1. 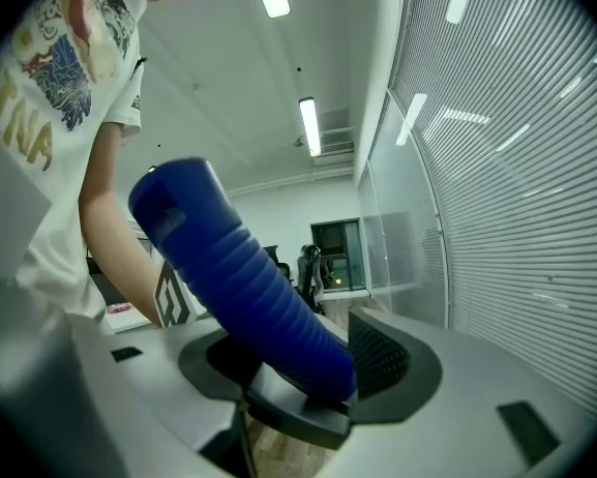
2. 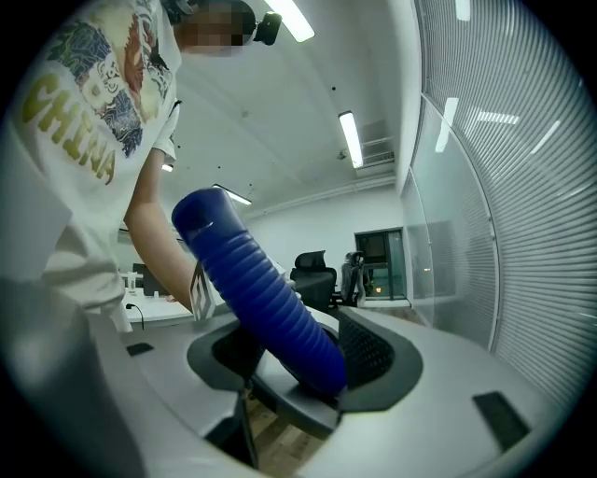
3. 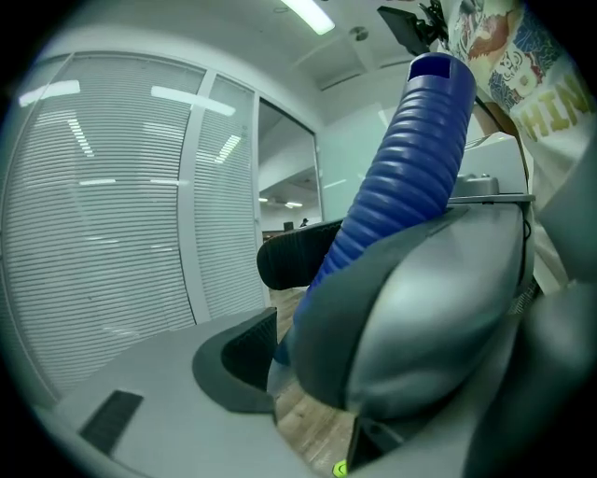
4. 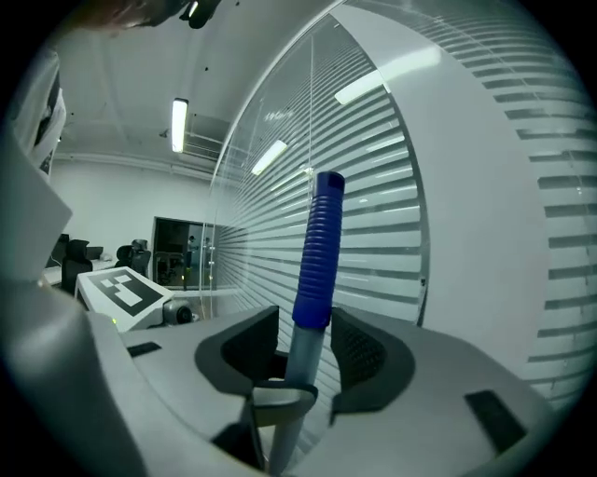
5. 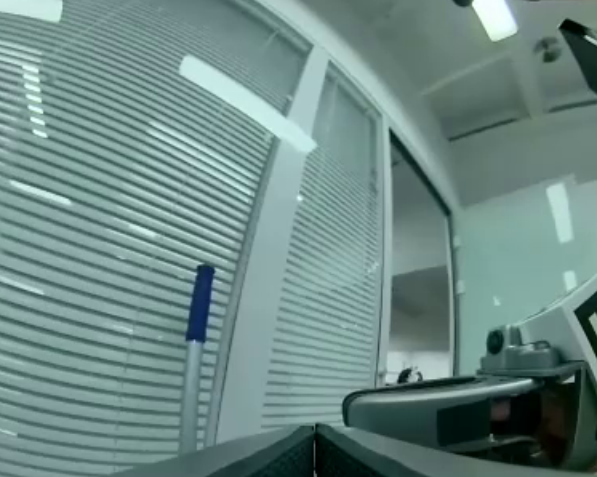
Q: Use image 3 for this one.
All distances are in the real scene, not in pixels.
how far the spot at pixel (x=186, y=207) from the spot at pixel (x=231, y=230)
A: Around 0.30 m, point to point.
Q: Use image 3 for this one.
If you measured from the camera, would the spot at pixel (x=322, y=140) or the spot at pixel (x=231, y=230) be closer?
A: It's the spot at pixel (x=231, y=230).
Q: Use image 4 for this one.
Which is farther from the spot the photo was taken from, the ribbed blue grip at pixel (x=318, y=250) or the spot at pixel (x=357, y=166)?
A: The spot at pixel (x=357, y=166), it's more distant.
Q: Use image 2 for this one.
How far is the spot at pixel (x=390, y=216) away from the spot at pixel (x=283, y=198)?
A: I'd say 3.31 m.
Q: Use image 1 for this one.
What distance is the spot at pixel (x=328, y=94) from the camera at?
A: 2.07 m from the camera.
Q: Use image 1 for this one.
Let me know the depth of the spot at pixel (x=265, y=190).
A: About 4.21 m from the camera.
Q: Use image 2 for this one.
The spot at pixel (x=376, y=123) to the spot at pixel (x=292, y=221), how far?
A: Somewhere around 3.48 m.
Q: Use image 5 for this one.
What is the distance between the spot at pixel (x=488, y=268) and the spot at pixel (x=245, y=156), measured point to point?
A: It comes to 1.57 m.
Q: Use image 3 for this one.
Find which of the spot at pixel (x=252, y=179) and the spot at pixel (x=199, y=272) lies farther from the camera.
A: The spot at pixel (x=252, y=179) is deeper.
